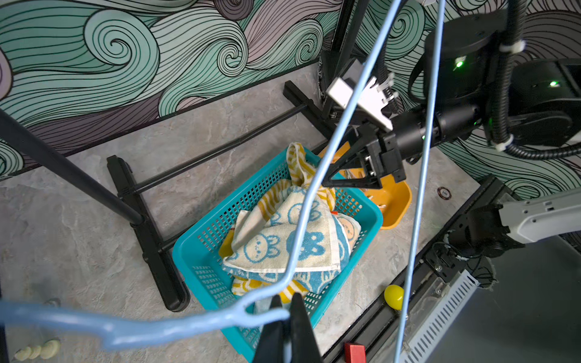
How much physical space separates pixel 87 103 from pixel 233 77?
40.8 cm

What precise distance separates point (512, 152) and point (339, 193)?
289 millimetres

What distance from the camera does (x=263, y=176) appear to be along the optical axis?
0.453m

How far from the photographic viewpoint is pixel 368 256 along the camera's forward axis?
0.491 meters

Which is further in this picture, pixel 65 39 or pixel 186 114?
pixel 186 114

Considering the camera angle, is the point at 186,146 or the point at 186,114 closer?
the point at 186,146

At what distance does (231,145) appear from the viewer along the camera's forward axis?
1.907 feet

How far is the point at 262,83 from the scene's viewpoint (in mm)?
740

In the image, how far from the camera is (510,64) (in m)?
0.186

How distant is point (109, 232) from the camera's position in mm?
460

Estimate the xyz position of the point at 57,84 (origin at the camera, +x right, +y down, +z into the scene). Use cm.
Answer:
(-52.3, -21.7, 46.4)

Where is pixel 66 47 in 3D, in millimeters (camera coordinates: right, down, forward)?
(-471, -277, 435)

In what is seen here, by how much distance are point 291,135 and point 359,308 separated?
468 millimetres

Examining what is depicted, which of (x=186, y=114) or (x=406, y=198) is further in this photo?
(x=186, y=114)

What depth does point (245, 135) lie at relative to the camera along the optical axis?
0.593m

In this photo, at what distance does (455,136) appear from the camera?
0.249 meters

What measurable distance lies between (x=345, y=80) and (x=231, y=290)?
1.357 feet
